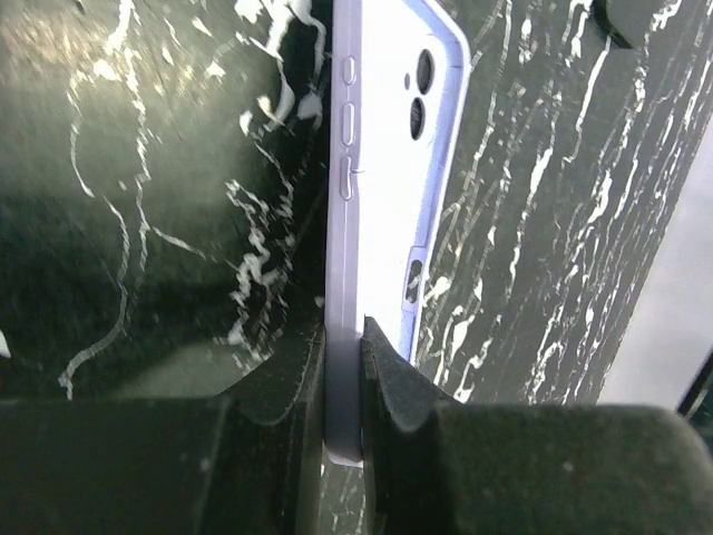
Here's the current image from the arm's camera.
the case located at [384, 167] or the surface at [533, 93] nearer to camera The case located at [384, 167].
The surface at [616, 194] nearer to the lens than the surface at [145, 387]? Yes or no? No.
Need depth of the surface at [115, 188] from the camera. ~4.4 inches.
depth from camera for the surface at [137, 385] ~5.3 inches.
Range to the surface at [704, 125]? ~19.2 inches.
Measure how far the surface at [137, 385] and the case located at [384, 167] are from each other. ~4.4 inches.
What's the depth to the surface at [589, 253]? ~14.7 inches.
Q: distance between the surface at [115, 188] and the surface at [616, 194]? ~15.3 inches.
